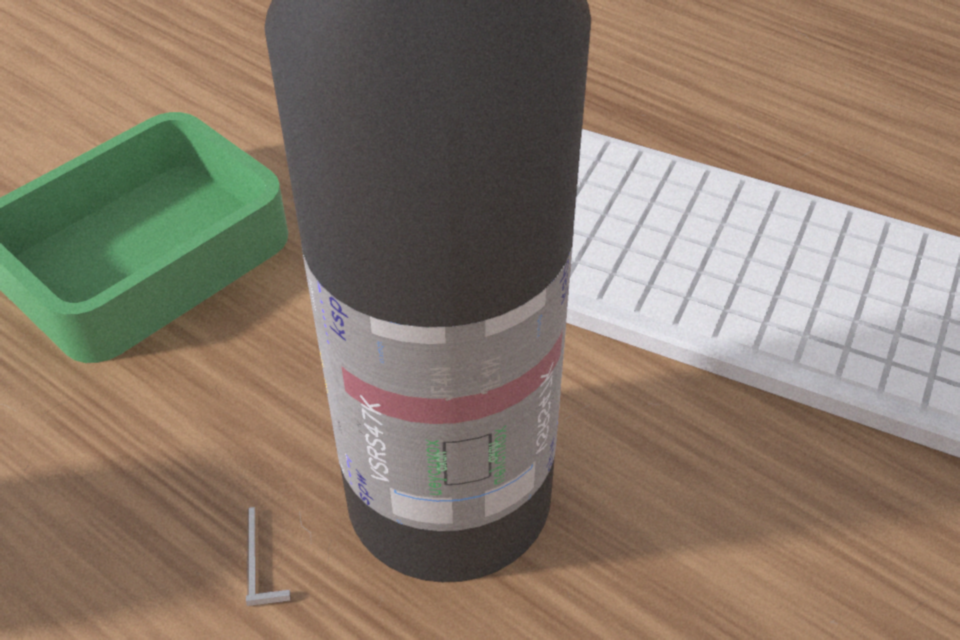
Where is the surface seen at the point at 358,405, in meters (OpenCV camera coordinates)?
(-0.041, 0.029, 0.365)

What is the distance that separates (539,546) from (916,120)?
1.196ft

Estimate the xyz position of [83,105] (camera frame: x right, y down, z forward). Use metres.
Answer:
(-0.237, -0.128, 0.648)

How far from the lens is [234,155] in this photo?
0.562 meters

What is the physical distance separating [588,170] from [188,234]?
0.703 ft

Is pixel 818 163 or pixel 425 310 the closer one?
pixel 425 310

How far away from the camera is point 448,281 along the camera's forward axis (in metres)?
0.307

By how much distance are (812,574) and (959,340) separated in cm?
14.1

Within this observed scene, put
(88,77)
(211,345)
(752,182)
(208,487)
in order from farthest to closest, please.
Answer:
1. (88,77)
2. (752,182)
3. (211,345)
4. (208,487)

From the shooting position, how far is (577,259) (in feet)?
1.771

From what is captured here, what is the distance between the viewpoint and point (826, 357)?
0.493 metres

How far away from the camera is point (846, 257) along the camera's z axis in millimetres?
536

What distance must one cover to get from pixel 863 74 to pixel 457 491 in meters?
0.426

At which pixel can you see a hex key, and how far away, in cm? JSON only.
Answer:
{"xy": [254, 568], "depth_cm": 43.7}

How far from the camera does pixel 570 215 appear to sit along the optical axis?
326 mm

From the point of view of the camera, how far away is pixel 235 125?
0.634 meters

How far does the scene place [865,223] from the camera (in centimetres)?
55.2
